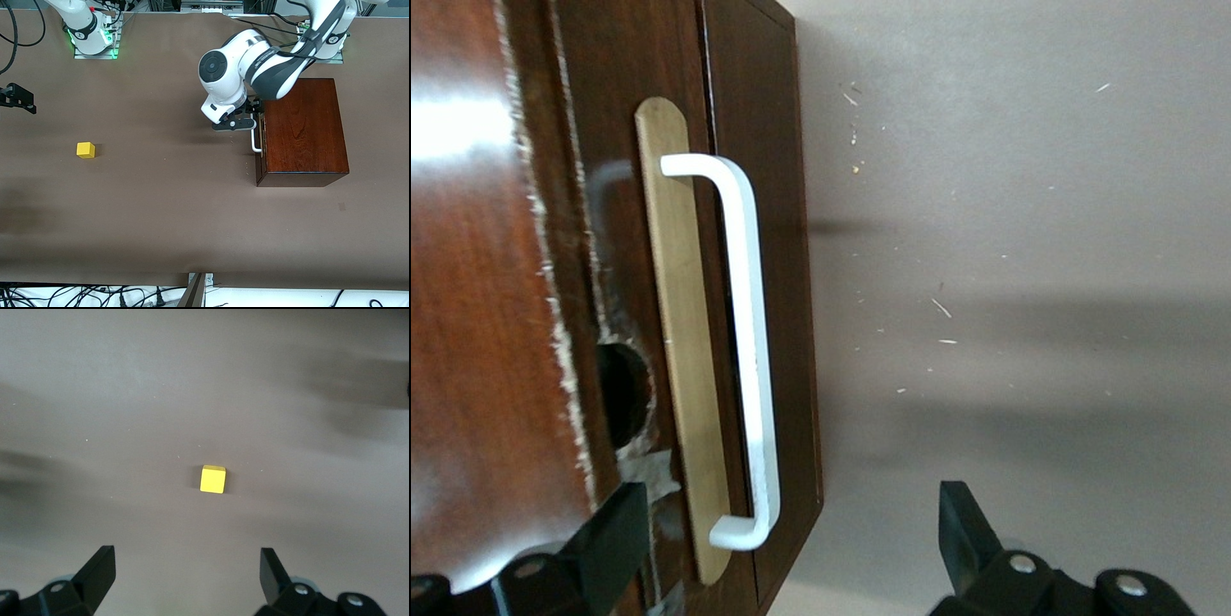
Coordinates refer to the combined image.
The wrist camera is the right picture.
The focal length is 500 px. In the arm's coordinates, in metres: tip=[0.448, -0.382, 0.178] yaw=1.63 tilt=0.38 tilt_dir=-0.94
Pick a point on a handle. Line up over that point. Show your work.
Handle: at (747, 334)
Spot straight below the gripper: (896, 330)
Error right in the image ≈ -0.027 m
Error up in the image ≈ 0.047 m
Image right, in the arm's axes = (cos(yaw), sin(yaw)) = (cos(1.63), sin(1.63)) = (-0.059, 0.998)
Image up, in the arm's axes = (-sin(yaw), cos(yaw)) = (-0.998, -0.059)
Move = error right × image right + error up × image up = -0.027 × (-0.059, 0.998) + 0.047 × (-0.998, -0.059) = (-0.045, -0.030) m
Target = tip + move = (0.448, -0.382) + (-0.045, -0.030) = (0.403, -0.412) m
Distance to move = √((-0.045)² + (-0.030)²) = 0.054 m
Already lined up (within 0.02 m)? 0.054 ≥ 0.02, so no
